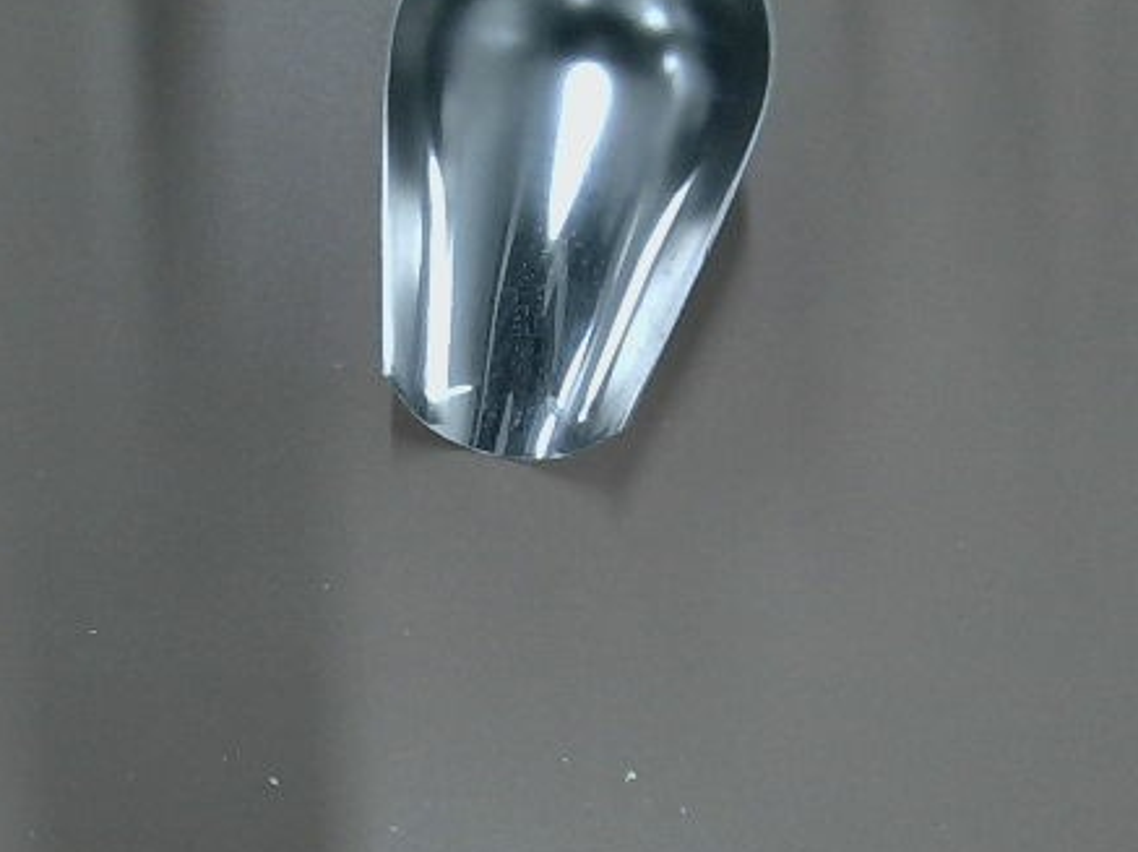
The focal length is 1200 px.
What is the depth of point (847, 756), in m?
0.343
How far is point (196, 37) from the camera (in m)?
0.349
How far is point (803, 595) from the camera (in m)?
0.343
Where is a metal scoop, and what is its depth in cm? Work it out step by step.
Location: (571, 113)
Edge pixels: (384, 214), (725, 214)
Size in the image = 725 - 384 = 341 px
Real size ≈ 9.0 cm
Depth = focal length × real size / size in the image = 1200 × 9.0 / 341 = 31.7 cm
